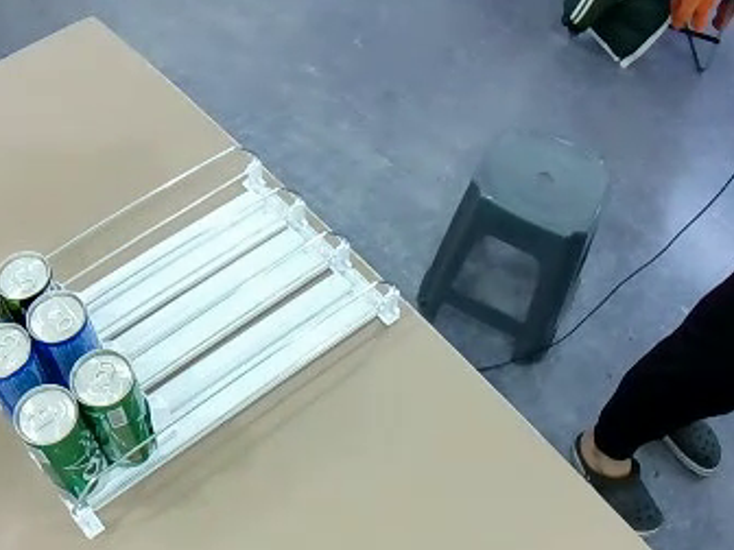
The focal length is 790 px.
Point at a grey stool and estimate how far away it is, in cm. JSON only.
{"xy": [529, 206], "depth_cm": 147.5}
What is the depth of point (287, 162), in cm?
205.7
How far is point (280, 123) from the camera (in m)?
2.123
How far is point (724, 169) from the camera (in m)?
2.120
